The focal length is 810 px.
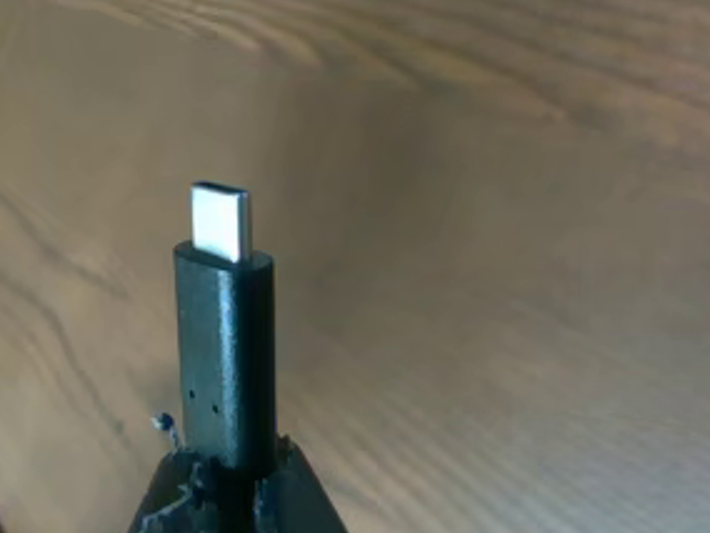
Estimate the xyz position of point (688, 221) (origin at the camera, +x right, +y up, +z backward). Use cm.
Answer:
(11.6, 1.7, -31.1)

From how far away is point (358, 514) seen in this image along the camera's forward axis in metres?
0.370

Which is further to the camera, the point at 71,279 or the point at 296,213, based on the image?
the point at 71,279

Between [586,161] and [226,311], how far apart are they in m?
0.281

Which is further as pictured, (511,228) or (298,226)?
(298,226)

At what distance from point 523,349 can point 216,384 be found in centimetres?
26.5

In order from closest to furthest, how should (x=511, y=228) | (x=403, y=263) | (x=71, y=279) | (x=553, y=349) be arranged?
1. (x=553, y=349)
2. (x=511, y=228)
3. (x=403, y=263)
4. (x=71, y=279)

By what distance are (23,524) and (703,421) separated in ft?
1.459

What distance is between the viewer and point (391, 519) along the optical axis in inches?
14.15

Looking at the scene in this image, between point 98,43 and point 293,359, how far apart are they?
37.8 centimetres

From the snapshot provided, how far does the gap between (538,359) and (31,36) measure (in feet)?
2.063

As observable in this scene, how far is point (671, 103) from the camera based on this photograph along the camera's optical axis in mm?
325

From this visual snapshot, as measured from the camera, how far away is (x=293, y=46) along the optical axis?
0.480 metres

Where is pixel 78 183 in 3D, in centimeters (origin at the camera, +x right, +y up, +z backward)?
(-21.8, 6.5, -61.4)

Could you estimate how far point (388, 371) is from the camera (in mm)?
379

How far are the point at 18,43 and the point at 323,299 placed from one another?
0.535m

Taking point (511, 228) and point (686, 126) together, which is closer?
point (686, 126)

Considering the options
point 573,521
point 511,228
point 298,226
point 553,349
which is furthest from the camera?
point 298,226

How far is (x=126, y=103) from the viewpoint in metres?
0.593

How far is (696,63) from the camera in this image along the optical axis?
323 mm

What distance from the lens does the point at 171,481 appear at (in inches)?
3.25

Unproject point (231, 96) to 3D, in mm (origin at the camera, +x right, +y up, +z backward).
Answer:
(-79, 108, -507)

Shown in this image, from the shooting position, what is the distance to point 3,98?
0.761m
